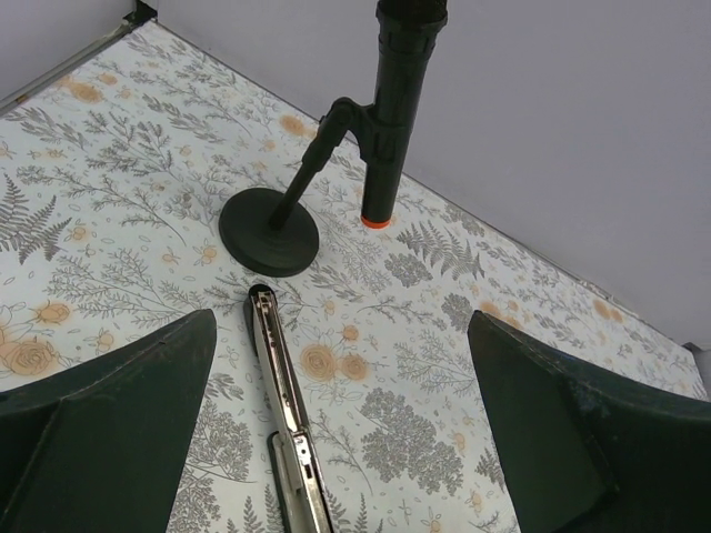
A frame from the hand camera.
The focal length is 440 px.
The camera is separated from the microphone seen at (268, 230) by 0.474 metres.
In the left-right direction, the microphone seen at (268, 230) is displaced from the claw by 0.086 metres to the left.
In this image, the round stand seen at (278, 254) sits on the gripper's left.
